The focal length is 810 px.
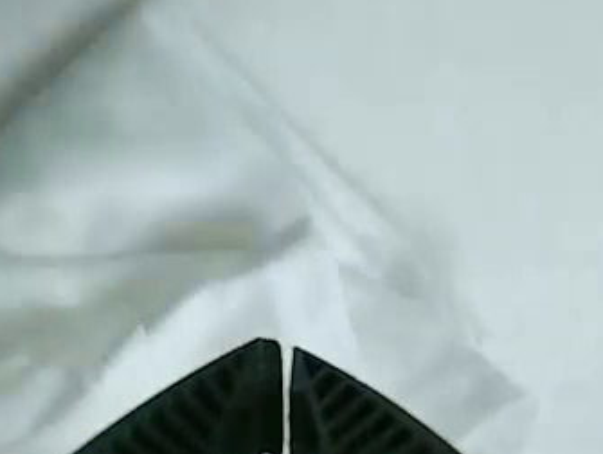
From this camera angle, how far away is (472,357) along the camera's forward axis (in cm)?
25.3

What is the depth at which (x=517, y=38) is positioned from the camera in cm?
25.6

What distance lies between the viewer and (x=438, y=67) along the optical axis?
0.828ft

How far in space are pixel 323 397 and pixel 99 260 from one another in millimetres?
135

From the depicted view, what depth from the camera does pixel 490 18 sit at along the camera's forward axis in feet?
0.84

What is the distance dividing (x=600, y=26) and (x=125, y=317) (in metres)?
0.17

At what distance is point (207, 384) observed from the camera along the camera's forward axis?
12.0cm

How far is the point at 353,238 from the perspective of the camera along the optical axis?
248 millimetres

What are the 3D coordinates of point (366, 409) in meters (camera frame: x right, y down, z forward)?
(0.009, 0.026, 0.115)

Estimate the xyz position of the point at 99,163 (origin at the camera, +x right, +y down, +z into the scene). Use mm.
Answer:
(-58, -18, 239)

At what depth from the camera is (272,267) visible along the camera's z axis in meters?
0.25

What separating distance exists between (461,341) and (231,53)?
0.371 ft

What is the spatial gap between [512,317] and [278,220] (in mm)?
80

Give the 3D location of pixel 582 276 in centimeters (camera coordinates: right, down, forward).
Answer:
(9.0, 1.6, 25.7)

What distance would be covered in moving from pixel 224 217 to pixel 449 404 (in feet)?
0.30

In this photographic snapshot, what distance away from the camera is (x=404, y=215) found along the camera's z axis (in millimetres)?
250

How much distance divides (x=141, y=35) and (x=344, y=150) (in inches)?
2.69

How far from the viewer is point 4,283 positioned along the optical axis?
0.771 feet
